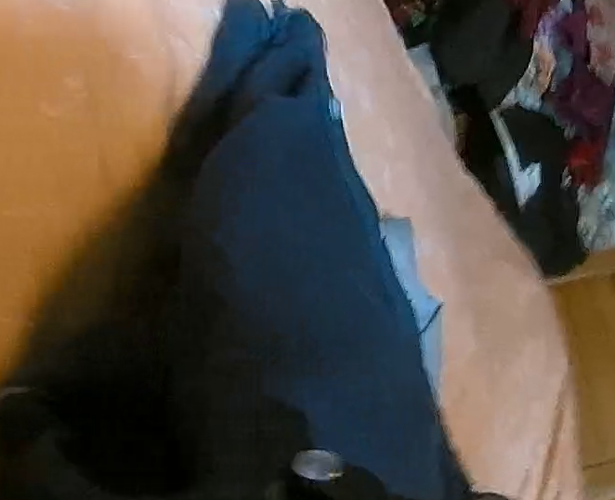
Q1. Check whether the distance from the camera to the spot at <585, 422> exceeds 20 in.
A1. Yes.

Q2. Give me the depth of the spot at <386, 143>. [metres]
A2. 0.582 m.

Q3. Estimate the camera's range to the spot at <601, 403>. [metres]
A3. 1.239 m.

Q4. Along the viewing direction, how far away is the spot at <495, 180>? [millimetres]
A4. 1443 mm.

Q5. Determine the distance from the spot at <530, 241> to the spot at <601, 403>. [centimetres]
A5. 46.7 cm.

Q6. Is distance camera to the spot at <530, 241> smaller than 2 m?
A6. Yes.

